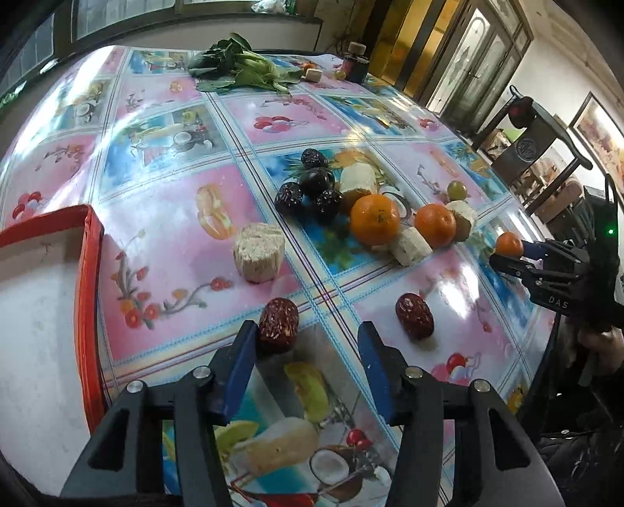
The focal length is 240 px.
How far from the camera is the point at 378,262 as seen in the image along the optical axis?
0.552 ft

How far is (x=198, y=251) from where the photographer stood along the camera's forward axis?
14.1 cm

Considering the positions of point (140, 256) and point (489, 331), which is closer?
point (140, 256)

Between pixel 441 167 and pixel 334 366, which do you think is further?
pixel 441 167

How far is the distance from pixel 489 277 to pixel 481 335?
0.069 meters

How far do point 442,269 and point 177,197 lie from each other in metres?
0.219

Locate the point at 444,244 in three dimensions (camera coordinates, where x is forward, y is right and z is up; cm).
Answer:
(17.7, 11.2, 1.6)

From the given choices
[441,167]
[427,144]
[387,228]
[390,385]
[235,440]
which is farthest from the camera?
[427,144]

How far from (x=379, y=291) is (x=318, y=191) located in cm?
8.2

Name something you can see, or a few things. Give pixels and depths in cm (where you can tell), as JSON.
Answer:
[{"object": "red box", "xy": [90, 273]}, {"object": "wrinkled red date", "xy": [279, 326], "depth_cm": 11.0}]

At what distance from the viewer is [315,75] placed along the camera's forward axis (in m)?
0.328

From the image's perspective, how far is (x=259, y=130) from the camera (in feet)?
0.718

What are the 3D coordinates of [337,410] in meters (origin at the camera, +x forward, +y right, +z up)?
(0.113, 0.015, -0.080)

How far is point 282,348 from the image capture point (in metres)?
0.111

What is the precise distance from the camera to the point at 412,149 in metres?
0.275

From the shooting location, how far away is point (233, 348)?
90 millimetres

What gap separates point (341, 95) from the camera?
330 millimetres

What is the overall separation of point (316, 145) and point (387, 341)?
7.60 inches
